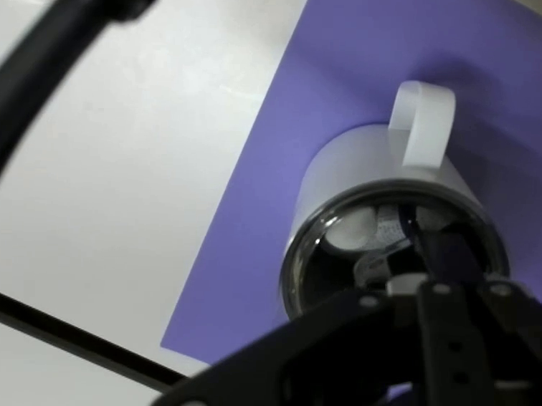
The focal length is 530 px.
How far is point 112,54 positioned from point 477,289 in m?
0.22

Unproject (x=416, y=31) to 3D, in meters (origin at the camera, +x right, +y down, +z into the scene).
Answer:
(0.070, -0.083, 0.247)

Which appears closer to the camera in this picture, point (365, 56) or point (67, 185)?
point (365, 56)

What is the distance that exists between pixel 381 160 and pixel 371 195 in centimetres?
2.5

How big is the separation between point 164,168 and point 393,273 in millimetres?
150

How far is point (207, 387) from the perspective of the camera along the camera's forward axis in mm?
94

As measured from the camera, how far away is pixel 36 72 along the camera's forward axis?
9.5 cm

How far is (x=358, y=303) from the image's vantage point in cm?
11.7

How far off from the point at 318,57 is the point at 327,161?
0.06m

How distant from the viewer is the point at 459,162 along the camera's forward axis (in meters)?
0.27

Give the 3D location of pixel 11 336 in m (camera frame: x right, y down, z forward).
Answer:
(-0.154, 0.081, 0.344)

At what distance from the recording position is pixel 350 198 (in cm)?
18.4

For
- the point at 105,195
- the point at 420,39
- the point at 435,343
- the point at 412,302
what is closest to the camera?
the point at 435,343

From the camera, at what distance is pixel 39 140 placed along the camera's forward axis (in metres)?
0.29

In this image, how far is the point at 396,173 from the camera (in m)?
0.18

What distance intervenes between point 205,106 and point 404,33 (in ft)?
0.35

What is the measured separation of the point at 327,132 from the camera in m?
0.27

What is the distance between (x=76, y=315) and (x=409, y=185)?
23.5cm

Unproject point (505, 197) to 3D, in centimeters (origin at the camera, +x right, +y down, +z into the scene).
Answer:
(12.6, -0.3, 26.9)

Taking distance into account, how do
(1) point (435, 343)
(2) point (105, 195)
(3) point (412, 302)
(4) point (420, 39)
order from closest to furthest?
(1) point (435, 343), (3) point (412, 302), (4) point (420, 39), (2) point (105, 195)

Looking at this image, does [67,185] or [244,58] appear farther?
[67,185]

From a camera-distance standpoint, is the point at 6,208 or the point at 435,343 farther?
the point at 6,208

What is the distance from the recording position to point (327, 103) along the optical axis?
266mm
